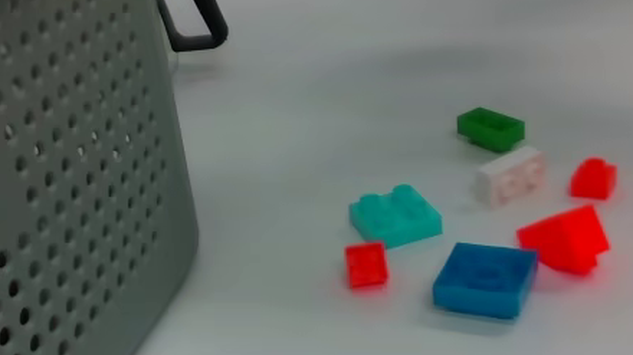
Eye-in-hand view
(1) Suppose a tracker confused the two and placed the small red block at x=367, y=266 at the small white block at x=511, y=176's location. In the image, is its error toward the left or right?
Solution: right
(2) Poking the small white block at x=511, y=176 so it moves away from the image's vertical centre line: left or right side?
Solution: left
(3) Would the NumPy slice img[:, img.shape[1] // 2:] include the green block at x=485, y=128?
Solution: yes
(4) Would a block dropped immediately to the image-right of the green block at x=485, y=128 crowd the space between the green block at x=485, y=128 and the small red block at x=367, y=266?
Solution: no
